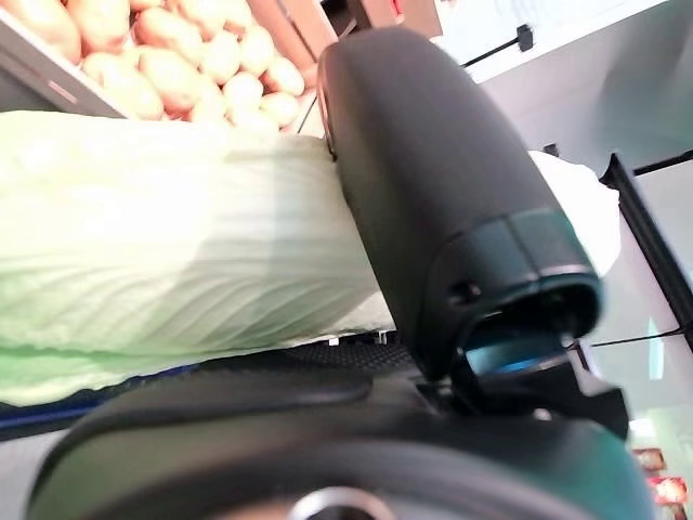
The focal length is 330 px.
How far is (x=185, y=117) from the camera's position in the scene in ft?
1.492

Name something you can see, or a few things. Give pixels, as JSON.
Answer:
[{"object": "cabbage", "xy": [162, 249]}]

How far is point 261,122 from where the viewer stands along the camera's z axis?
545 millimetres
